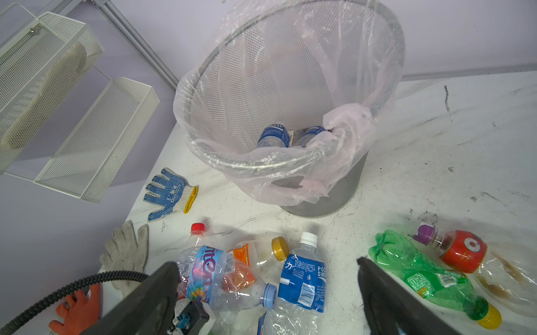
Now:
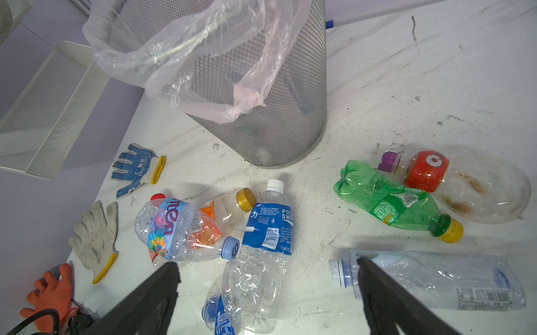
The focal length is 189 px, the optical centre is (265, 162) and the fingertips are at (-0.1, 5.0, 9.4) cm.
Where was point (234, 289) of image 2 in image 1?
out of view
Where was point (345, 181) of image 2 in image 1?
[382, 251]
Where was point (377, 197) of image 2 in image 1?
[413, 270]
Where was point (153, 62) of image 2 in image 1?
[251, 168]
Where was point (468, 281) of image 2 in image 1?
out of view
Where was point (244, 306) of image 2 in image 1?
out of view
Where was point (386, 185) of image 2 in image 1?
[424, 262]
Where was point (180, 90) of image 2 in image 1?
[265, 186]
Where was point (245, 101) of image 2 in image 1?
[311, 191]
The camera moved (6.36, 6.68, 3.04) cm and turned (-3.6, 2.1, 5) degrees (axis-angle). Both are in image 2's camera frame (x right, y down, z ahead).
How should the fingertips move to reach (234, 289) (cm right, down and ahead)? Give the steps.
In image 1: out of view, so can't triangulate
Estimated depth ≈ 23.9 cm
Right of the camera ≈ -3.9 cm
Down from the camera ≈ 15.1 cm
From the fingertips = (right, down, depth) - fingertips = (-3.9, 15.1, 23.9) - (-0.1, 5.0, 9.4) = (-3.8, 10.1, 14.5) cm
Would the fingertips close on that exact spot? no
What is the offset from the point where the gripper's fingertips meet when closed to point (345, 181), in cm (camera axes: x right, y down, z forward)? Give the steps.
In image 1: (382, 251)
Lens distortion: small, but non-square pixels can throw off triangulation
Estimated depth ≈ 26.6 cm
Right of the camera = (x - centre x) * depth / focal length = (345 - 265) * 26.6 / 189 = 11.3 cm
Down from the camera = (y - centre y) * depth / focal length = (181 - 162) * 26.6 / 189 = 2.7 cm
From the fingertips = (right, down, depth) - fingertips = (11.3, 2.7, 26.6) - (-0.1, 5.0, 9.4) = (11.4, -2.3, 17.2) cm
Would the fingertips close on that exact spot? no
